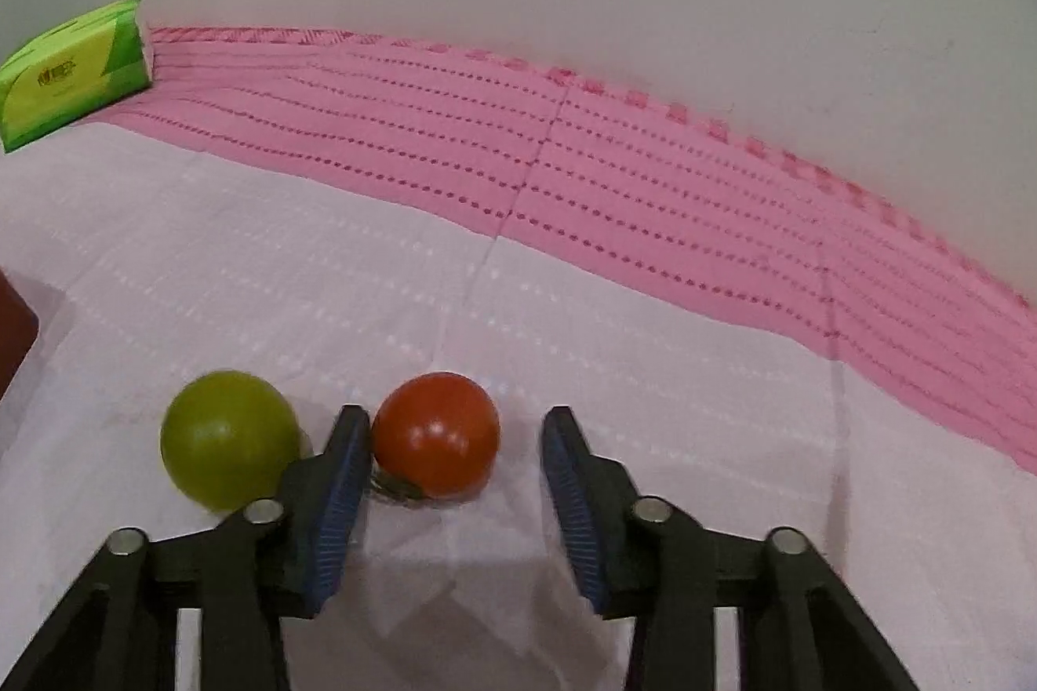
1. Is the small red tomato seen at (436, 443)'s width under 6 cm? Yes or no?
yes
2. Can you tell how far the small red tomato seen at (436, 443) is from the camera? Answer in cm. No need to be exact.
about 10 cm
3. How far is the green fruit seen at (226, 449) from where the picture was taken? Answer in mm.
about 95 mm
